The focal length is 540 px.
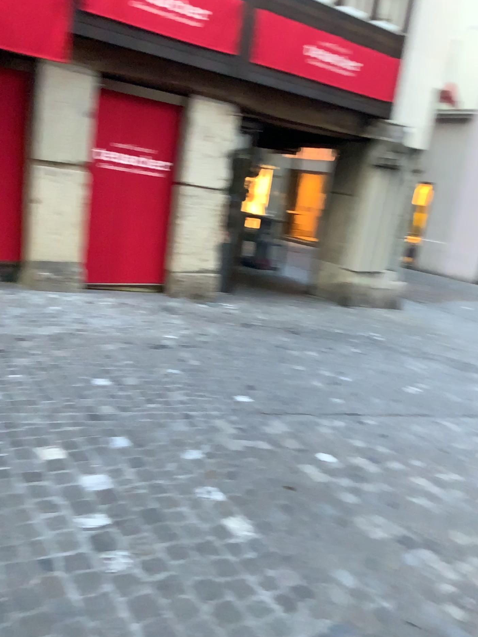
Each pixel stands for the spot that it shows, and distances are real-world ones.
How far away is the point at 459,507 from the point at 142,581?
71.2 inches

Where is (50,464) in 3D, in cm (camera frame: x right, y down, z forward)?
(-84, 65, 244)

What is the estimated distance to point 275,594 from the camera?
1.90m

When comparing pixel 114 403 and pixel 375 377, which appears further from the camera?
pixel 375 377

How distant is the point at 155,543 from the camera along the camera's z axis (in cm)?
204

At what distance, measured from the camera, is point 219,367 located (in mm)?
4349

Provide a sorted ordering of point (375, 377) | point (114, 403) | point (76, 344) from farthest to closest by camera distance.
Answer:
point (375, 377) > point (76, 344) > point (114, 403)

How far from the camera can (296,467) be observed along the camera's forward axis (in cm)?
292

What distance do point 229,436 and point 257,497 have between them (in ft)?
2.12

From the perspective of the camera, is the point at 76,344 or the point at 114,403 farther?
the point at 76,344

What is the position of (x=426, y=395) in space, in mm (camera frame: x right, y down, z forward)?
(1642, 674, 4763)

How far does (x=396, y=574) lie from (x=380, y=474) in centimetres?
90

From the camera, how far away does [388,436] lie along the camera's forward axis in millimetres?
3646

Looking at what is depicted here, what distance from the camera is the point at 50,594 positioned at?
169 cm

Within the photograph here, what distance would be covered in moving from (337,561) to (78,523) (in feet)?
3.34

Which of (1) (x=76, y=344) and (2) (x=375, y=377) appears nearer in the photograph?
(1) (x=76, y=344)

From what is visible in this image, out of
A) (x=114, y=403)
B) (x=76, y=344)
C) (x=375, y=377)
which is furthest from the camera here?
(x=375, y=377)

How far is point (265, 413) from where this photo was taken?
11.9 ft

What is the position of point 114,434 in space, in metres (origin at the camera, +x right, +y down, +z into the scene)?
(-0.65, 0.60, 2.86)

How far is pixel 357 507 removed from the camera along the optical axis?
261 centimetres

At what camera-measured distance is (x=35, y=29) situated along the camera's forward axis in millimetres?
4135

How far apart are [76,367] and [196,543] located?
191 centimetres

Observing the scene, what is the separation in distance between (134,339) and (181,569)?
9.16 ft
